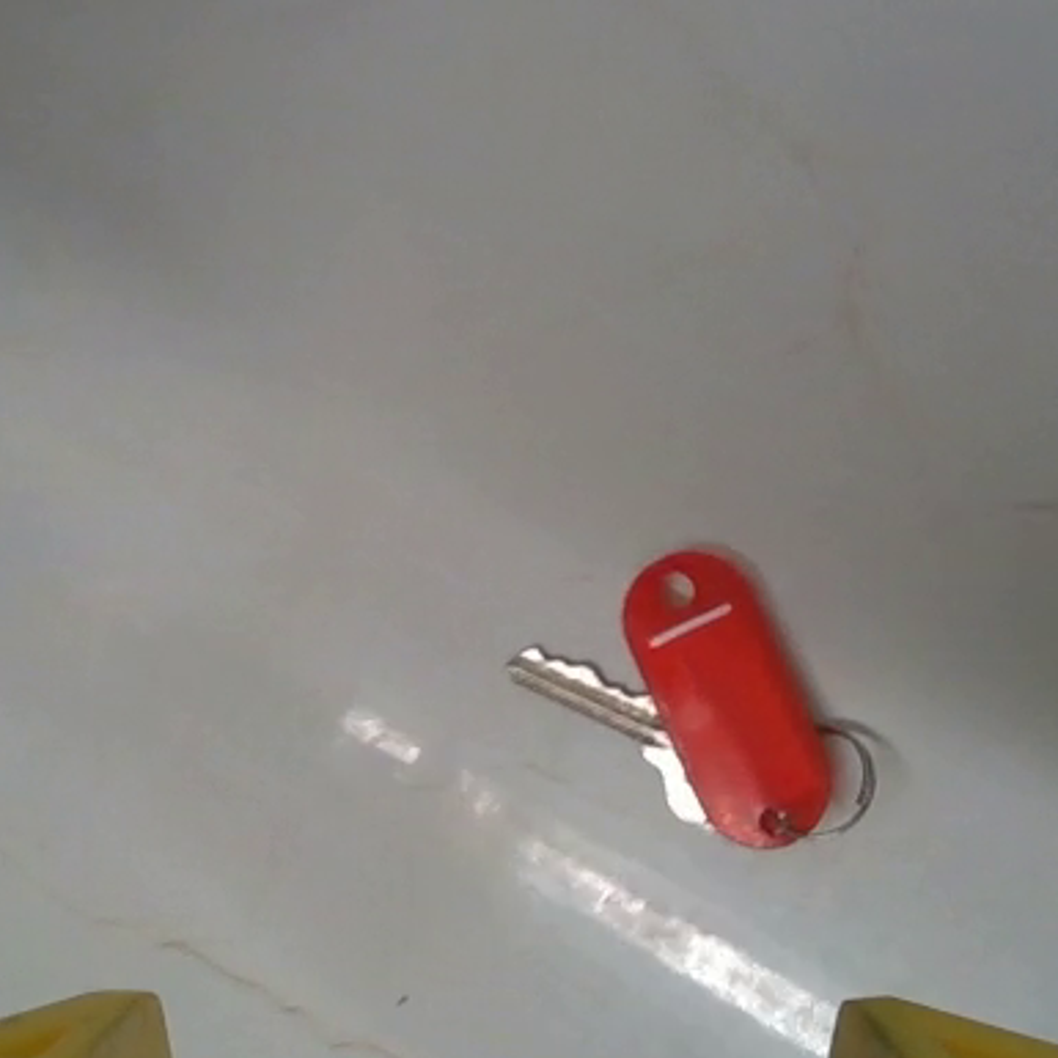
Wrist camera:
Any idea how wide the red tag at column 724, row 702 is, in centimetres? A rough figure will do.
Something like 2 centimetres.
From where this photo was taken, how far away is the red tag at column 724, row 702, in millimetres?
The red tag at column 724, row 702 sits about 168 millimetres away.
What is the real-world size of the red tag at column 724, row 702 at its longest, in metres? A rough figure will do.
Somewhere around 0.05 metres.
